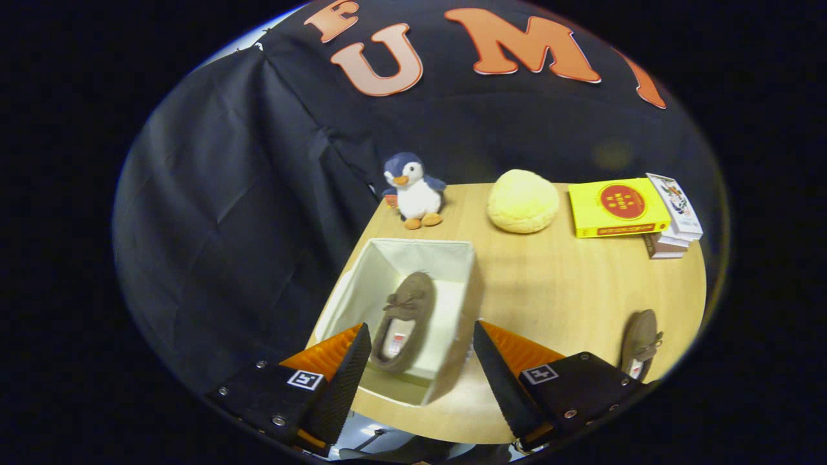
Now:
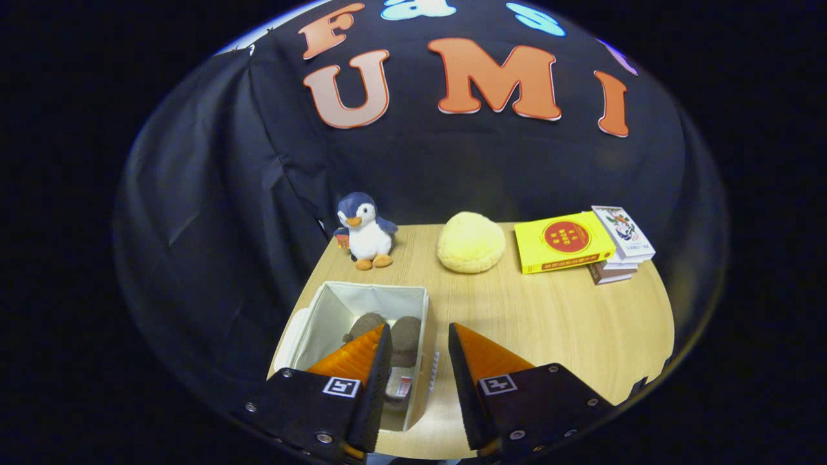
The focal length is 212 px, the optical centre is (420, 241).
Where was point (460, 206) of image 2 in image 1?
[510, 165]
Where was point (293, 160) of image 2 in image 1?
[337, 131]
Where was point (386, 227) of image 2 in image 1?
[435, 184]
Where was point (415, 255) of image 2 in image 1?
[465, 213]
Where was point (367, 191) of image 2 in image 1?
[413, 151]
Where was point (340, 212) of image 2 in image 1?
[386, 172]
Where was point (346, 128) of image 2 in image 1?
[385, 95]
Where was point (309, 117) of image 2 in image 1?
[345, 90]
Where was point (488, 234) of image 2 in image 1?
[541, 191]
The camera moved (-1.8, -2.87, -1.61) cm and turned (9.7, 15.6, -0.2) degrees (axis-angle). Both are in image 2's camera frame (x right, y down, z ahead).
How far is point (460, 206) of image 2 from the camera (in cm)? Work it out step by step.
Match in image 1: (510, 165)
Lens distortion: too large to triangulate
Depth: about 72.9 cm
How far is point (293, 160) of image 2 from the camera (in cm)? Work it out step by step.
Match in image 1: (337, 131)
Lens distortion: too large to triangulate
Depth: about 70.1 cm
